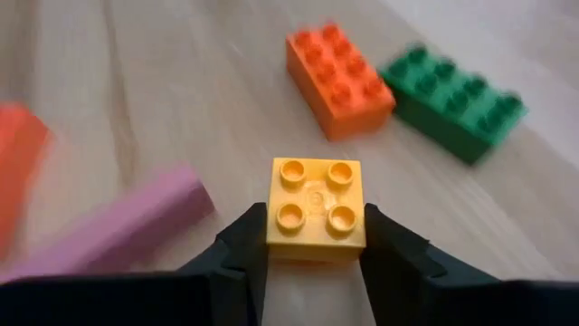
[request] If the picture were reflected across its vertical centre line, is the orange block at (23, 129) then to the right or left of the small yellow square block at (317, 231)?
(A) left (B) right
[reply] B
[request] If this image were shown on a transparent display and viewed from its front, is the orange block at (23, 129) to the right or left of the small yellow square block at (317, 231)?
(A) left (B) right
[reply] A
